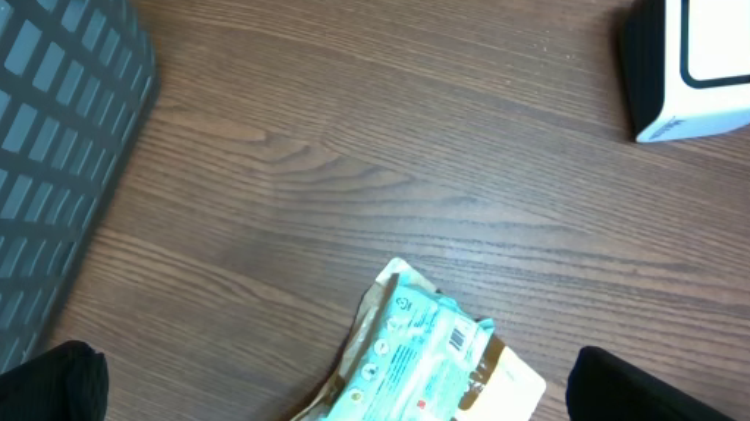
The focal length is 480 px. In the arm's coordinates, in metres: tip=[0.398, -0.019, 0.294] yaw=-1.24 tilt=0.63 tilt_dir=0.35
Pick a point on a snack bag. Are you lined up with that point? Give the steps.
Snack bag: pixel (432, 392)
Going straight down, the gripper lands at: (332, 307)
Offset right in the picture ≈ 0.071 m
Offset up in the picture ≈ -0.056 m
Picture right, in the arm's axes = (cos(yaw), sin(yaw)) = (cos(-1.24), sin(-1.24)) = (0.325, -0.946)
Picture up, in the arm's axes = (-sin(yaw), cos(yaw)) = (0.946, 0.325)
Move = offset right × picture right + offset up × picture up = 0.071 × (0.325, -0.946) + (-0.056) × (0.946, 0.325) = (-0.030, -0.085) m
Target = tip + move = (0.398, -0.019) + (-0.030, -0.085) = (0.368, -0.104) m
Distance to move = √((-0.030)² + (-0.085)²) = 0.090 m
Lined up (within 0.02 m)? 0.090 ≥ 0.02, so no
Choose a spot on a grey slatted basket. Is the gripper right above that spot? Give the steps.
Grey slatted basket: pixel (8, 81)
Going straight down, the gripper lands at: (332, 307)
Offset right in the picture ≈ -0.159 m
Offset up in the picture ≈ 0.114 m
Picture right, in the arm's axes = (cos(yaw), sin(yaw)) = (cos(-1.24), sin(-1.24)) = (0.325, -0.946)
Picture up, in the arm's axes = (-sin(yaw), cos(yaw)) = (0.946, 0.325)
Move = offset right × picture right + offset up × picture up = -0.159 × (0.325, -0.946) + 0.114 × (0.946, 0.325) = (0.056, 0.187) m
Target = tip + move = (0.398, -0.019) + (0.056, 0.187) = (0.454, 0.168) m
Distance to move = √(0.056² + 0.187²) = 0.195 m
Lined up (within 0.02 m)? 0.195 ≥ 0.02, so no
